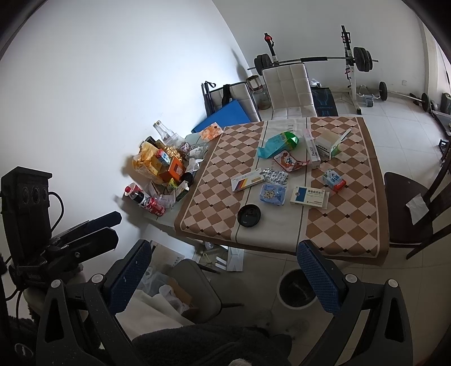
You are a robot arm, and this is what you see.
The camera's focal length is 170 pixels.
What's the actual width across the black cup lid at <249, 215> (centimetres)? ~8.9 cm
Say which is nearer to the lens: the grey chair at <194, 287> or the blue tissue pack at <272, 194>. The blue tissue pack
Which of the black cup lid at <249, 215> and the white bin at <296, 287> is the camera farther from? The white bin
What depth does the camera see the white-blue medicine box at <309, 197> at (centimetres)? ~55.2 cm
